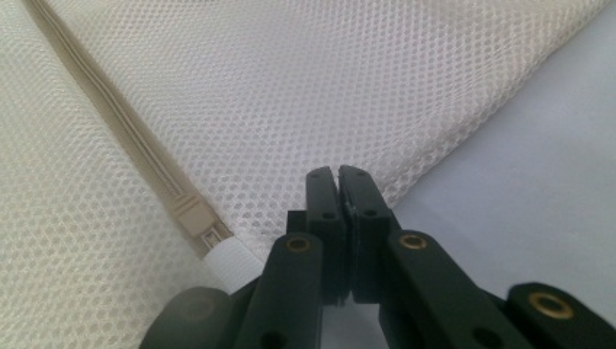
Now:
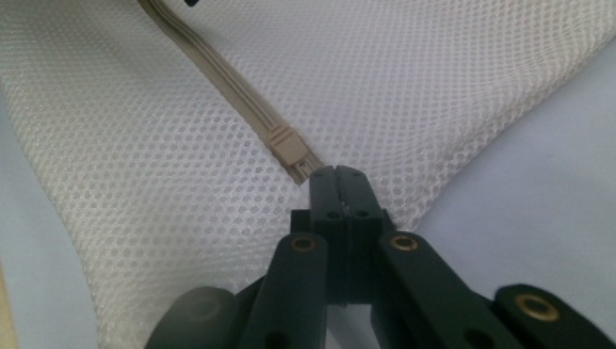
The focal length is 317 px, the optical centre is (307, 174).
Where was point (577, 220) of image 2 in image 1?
[489, 223]
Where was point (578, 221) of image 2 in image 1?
[490, 224]
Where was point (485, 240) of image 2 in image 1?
hidden
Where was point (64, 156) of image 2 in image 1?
out of view
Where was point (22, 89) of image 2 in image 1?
out of view
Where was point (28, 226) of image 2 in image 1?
out of view
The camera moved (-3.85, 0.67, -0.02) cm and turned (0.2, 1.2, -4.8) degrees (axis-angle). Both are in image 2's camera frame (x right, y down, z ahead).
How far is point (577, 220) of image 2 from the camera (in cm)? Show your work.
In image 1: (489, 223)
Lens distortion: small
With the camera's turn undone = (489, 223) rotated by (-0.2, -1.2, 4.8) degrees = (476, 238)
Parallax in x = 476 − 577 = -101 px
Pixels from centre = 476 − 307 = 169 px
Depth = (focal length × move right − pixels from centre × move ahead) ÷ parallax = (317 × (-3.85) − 169 × (-0.02)) ÷ (-101) = (-1220.45 − (-3.38)) ÷ (-101) = -1217.07 ÷ (-101) = 12.1 cm
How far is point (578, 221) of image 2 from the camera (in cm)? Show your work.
In image 1: (490, 224)
Lens distortion: small
With the camera's turn undone = (490, 224) rotated by (-0.2, -1.2, 4.8) degrees = (477, 239)
Parallax in x = 477 − 578 = -101 px
Pixels from centre = 477 − 307 = 170 px
Depth = (focal length × move right − pixels from centre × move ahead) ÷ parallax = (317 × (-3.85) − 170 × (-0.02)) ÷ (-101) = (-1220.45 − (-3.4)) ÷ (-101) = -1217.05 ÷ (-101) = 12.0 cm
